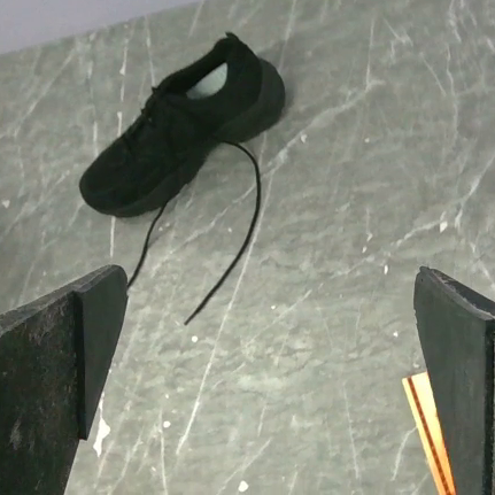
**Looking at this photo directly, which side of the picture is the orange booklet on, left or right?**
right

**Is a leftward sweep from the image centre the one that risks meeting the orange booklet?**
no

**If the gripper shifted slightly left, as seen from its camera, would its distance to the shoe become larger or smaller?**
smaller

